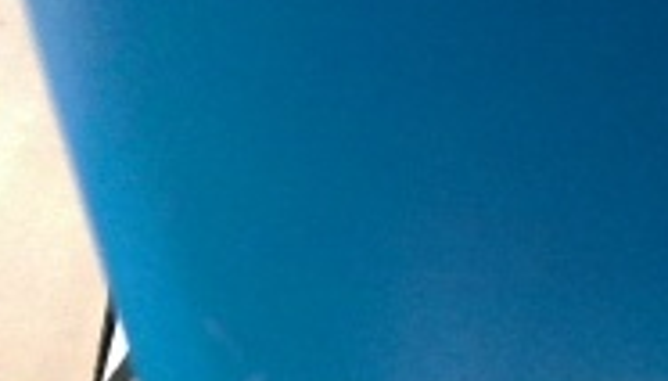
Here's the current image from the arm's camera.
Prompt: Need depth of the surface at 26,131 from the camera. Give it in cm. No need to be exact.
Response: 134

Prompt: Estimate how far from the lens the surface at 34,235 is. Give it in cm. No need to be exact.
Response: 115

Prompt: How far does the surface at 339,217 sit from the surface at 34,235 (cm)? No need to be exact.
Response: 120

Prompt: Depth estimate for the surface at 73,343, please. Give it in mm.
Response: 1006

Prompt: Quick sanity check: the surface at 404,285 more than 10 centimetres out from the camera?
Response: no

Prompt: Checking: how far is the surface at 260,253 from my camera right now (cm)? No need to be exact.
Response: 4

